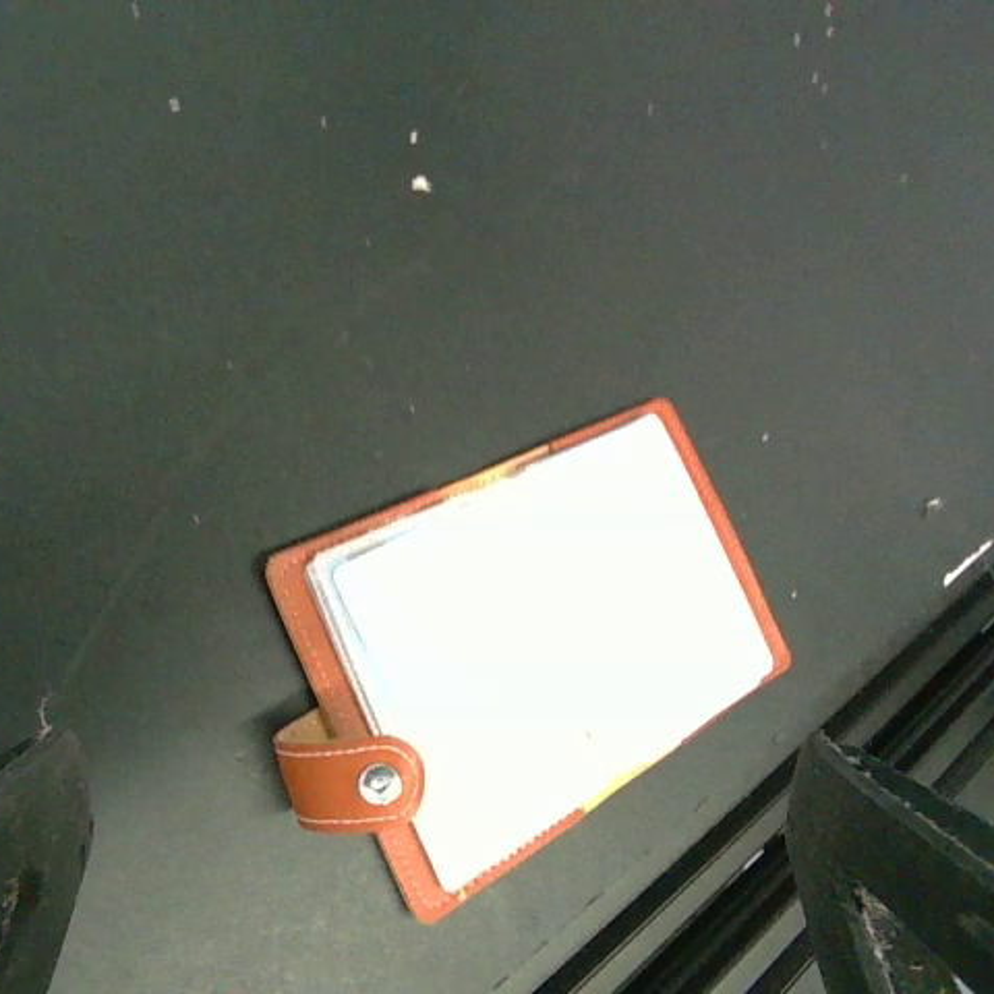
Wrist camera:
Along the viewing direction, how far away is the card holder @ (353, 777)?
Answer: 18.7 cm.
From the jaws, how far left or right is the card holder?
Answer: Left: 2.0 cm.
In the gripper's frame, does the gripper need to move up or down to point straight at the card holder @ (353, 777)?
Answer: Down.
